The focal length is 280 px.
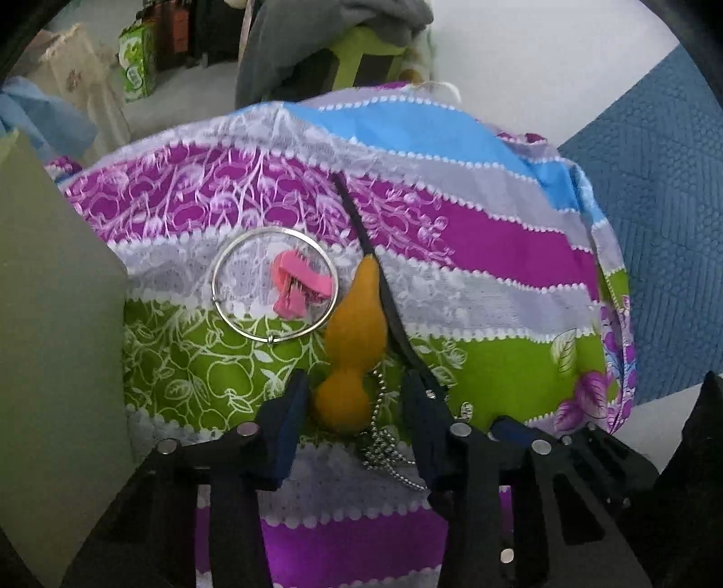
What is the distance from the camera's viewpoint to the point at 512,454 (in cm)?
6.8

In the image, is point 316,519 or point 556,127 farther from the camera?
point 556,127

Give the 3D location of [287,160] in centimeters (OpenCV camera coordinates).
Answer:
(-4.4, -9.4, 16.2)

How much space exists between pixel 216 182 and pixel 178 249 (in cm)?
4.8

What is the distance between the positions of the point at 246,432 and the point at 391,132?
9.61 inches

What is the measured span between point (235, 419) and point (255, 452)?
0.04m

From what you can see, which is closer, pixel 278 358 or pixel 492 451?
pixel 492 451

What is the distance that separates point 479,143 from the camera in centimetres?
22.0

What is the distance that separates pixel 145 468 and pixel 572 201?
40.8 centimetres

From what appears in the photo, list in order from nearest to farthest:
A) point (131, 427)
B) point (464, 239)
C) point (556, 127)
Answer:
point (131, 427)
point (464, 239)
point (556, 127)

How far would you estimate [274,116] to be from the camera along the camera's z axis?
0.509 ft

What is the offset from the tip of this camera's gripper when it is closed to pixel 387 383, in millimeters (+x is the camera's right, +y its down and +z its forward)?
(17, 7, 12)

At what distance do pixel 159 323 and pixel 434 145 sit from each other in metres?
0.25

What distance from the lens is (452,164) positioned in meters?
0.22

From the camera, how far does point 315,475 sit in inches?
4.29

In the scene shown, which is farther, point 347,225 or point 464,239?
point 464,239

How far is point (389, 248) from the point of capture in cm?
17.0

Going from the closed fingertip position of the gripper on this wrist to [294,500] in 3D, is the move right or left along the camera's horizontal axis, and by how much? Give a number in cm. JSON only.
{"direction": "left", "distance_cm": 2.7}

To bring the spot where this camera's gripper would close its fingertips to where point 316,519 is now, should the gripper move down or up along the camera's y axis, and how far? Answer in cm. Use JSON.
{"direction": "down", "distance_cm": 6.6}

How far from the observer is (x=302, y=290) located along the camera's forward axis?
132 millimetres

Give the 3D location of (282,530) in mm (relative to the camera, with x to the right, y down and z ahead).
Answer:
(-33, 104, 94)

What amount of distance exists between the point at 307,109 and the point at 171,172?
0.14 m

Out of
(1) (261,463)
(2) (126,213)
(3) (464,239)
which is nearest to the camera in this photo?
(1) (261,463)

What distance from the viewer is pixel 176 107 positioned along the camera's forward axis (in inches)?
27.65

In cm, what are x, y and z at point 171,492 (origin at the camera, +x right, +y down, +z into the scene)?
(-4.9, 5.1, 5.0)

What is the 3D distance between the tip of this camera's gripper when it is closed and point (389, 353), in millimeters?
26

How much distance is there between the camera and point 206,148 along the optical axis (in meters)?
0.14
